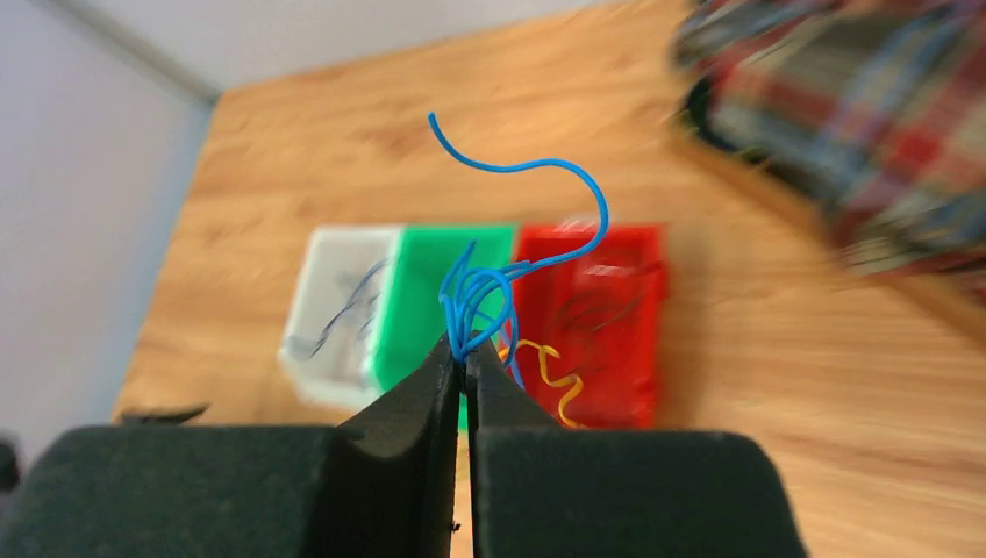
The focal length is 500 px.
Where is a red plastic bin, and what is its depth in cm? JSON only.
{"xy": [586, 301], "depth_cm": 46.3}
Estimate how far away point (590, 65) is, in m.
0.546
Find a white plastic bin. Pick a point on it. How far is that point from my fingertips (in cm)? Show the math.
Where the fingertips would meet: at (468, 342), depth ≈ 14.9 cm
White plastic bin: at (350, 256), depth ≈ 55.6 cm
Forward = object depth - fingertip depth = 55.6 - 14.9 = 40.7 cm
Right of the fingertips ≈ -14.7 cm
Down from the fingertips ≈ -4.2 cm
Distance = √(forward² + right² + down²) = √(40.7² + (-14.7)² + (-4.2)²) = 43.5 cm
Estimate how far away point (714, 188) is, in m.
0.445
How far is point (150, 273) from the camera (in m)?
0.808
